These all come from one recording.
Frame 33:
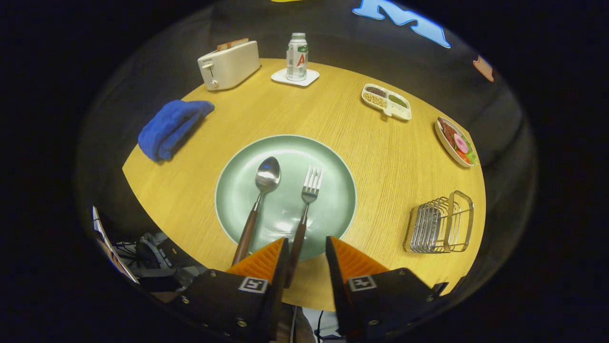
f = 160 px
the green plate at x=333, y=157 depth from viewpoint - 0.248 m.
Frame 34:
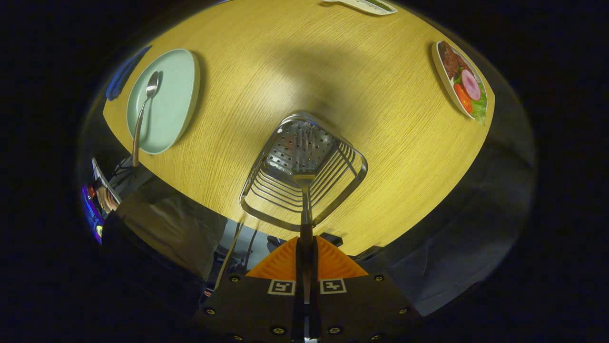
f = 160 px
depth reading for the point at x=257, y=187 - 0.214 m.
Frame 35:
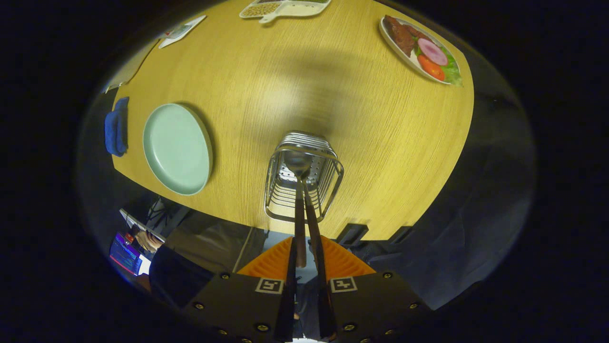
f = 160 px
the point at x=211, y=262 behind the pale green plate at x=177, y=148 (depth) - 0.046 m.
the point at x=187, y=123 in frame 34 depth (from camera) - 0.154 m.
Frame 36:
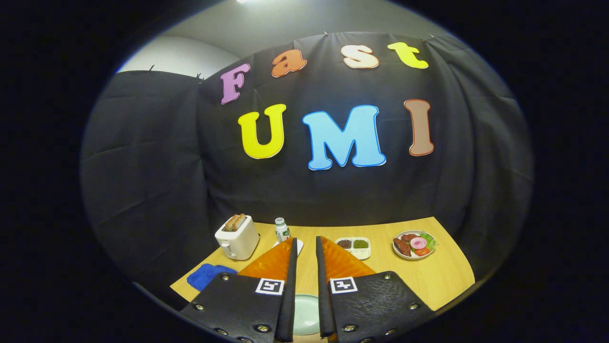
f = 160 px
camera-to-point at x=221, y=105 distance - 0.873 m.
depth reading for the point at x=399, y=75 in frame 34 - 0.139 m.
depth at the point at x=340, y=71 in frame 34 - 0.145 m.
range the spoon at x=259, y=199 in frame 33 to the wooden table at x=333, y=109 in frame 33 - 0.283 m.
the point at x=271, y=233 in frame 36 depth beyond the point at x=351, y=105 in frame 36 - 0.163 m.
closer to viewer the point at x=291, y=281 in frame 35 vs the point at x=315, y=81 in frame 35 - The point at x=291, y=281 in frame 35.
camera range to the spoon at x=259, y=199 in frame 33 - 0.205 m.
